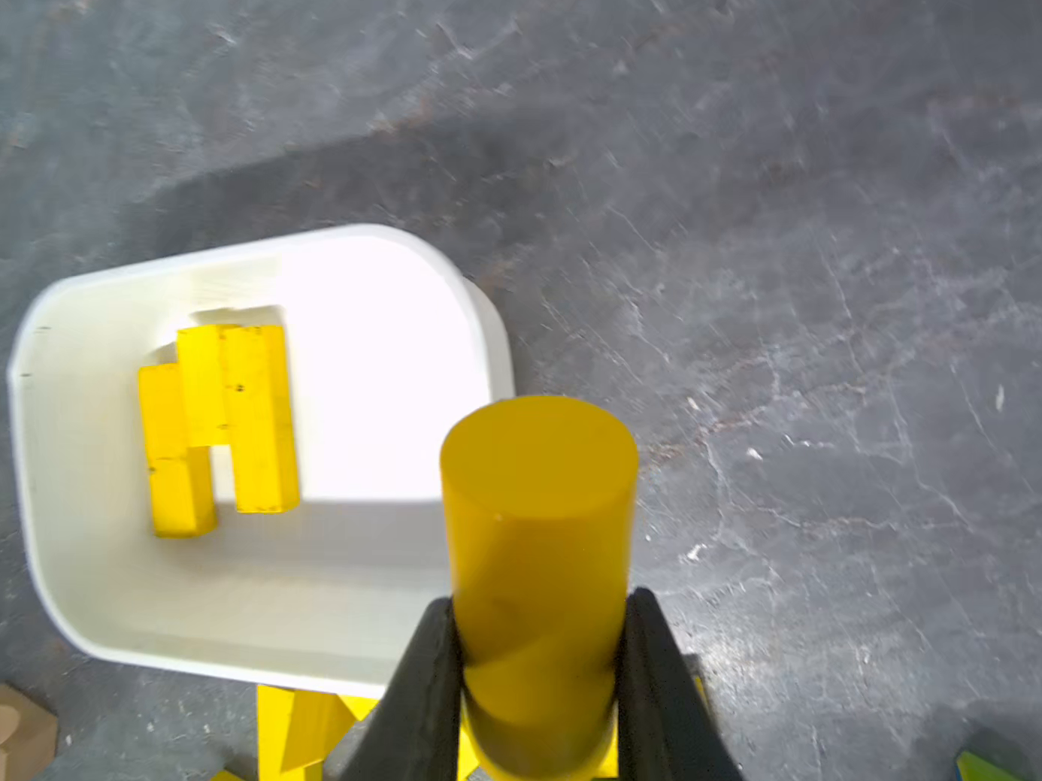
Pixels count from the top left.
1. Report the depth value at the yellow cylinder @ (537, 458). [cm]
That's 7.3cm.
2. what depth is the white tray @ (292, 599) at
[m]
Its depth is about 0.254m.
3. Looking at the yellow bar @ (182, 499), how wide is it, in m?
0.032m or so.
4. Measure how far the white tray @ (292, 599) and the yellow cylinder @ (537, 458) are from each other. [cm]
Somewhere around 24.0cm.
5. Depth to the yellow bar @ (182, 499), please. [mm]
Approximately 278mm.
